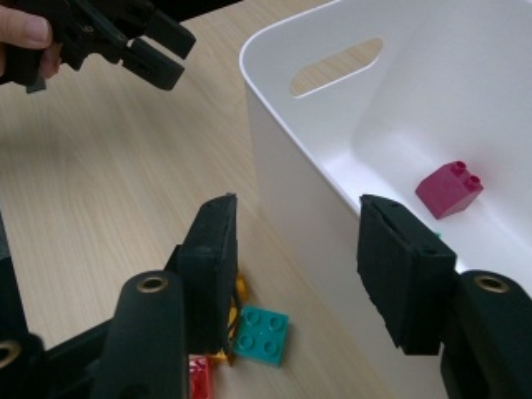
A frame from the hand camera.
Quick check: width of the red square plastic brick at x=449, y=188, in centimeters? 3.9 cm
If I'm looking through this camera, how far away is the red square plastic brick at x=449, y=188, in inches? 11.1 in
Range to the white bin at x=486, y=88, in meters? 0.260 m
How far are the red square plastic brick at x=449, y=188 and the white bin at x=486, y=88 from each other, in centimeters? 7.7 cm
